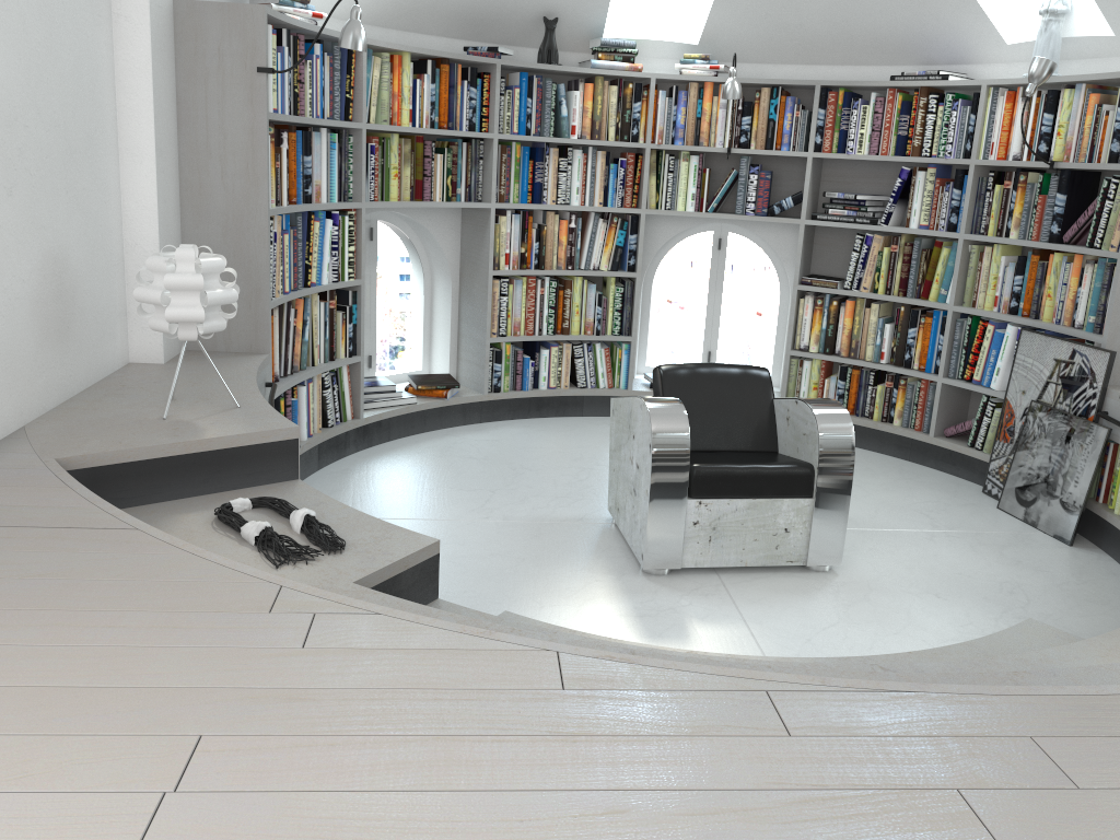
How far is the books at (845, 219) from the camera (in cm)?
565.1
